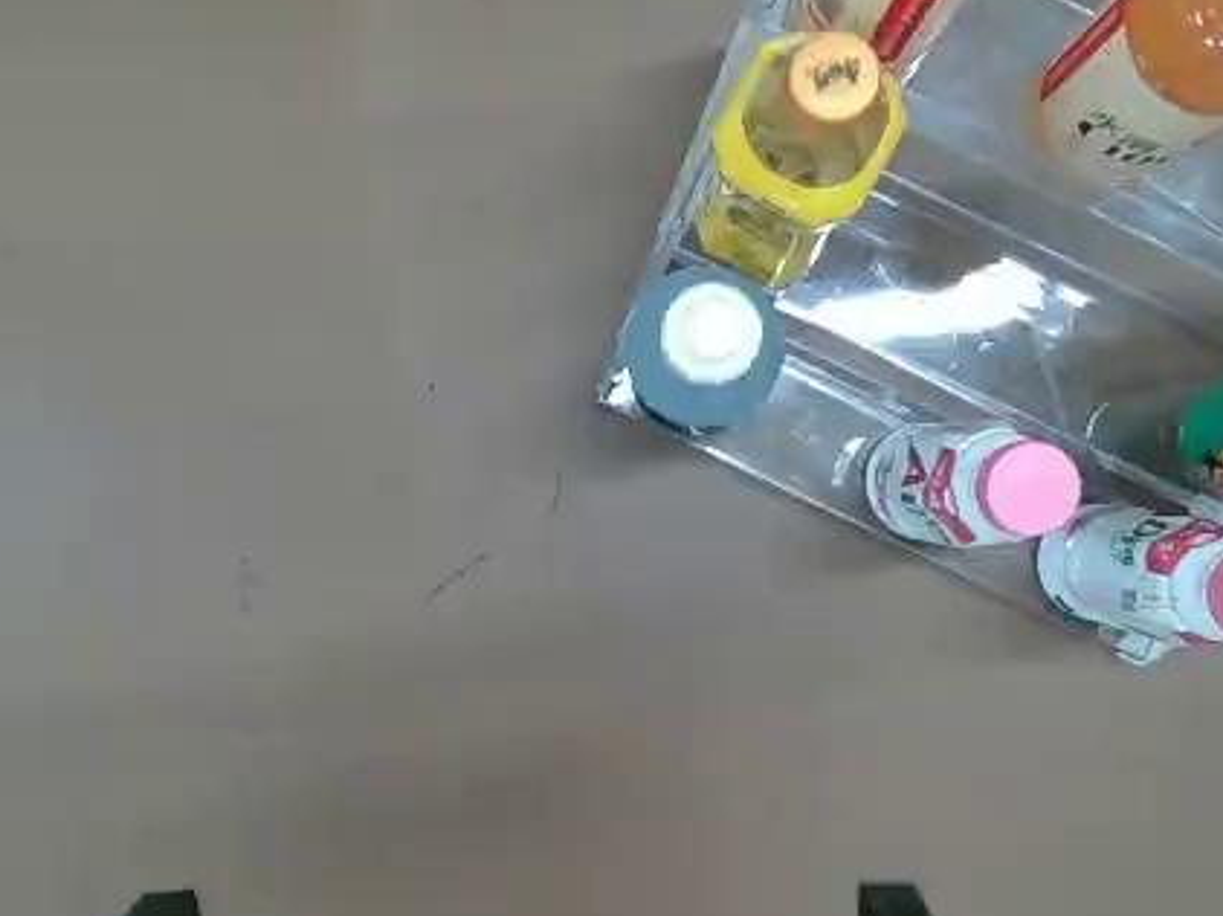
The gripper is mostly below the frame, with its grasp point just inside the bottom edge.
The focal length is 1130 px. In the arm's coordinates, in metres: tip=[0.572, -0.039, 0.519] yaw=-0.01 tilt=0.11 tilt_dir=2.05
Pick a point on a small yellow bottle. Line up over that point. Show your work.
Small yellow bottle: pixel (810, 131)
Where the gripper would land: (638, 577)
Gap right in the picture ~ 0.064 m
Gap up in the picture ~ 0.169 m
Picture right, in the arm's axes = (cos(yaw), sin(yaw)) = (cos(-0.01), sin(-0.01)) = (1.000, -0.010)
Picture up, in the arm's axes = (-sin(yaw), cos(yaw)) = (0.010, 1.000)
Move = gap right * picture right + gap up * picture up = 0.064 * (1.000, -0.010) + 0.169 * (0.010, 1.000) = (0.066, 0.168) m
Target = tip + move = (0.572, -0.039) + (0.066, 0.168) = (0.638, 0.129) m
Length of the move = sqrt(0.066**2 + 0.168**2) = 0.180 m
Lined up to begin with (within 0.02 m)? 0.180 >= 0.02, so no
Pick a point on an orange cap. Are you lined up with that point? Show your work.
Orange cap: pixel (836, 76)
Where the gripper would land: (638, 577)
Gap right in the picture ~ 0.071 m
Gap up in the picture ~ 0.183 m
Picture right, in the arm's axes = (cos(yaw), sin(yaw)) = (cos(-0.01), sin(-0.01)) = (1.000, -0.010)
Picture up, in the arm's axes = (-sin(yaw), cos(yaw)) = (0.010, 1.000)
Move = gap right * picture right + gap up * picture up = 0.071 * (1.000, -0.010) + 0.183 * (0.010, 1.000) = (0.073, 0.182) m
Target = tip + move = (0.572, -0.039) + (0.073, 0.182) = (0.645, 0.143) m
Length of the move = sqrt(0.073**2 + 0.182**2) = 0.196 m
Lined up (within 0.02 m)? 0.196 >= 0.02, so no
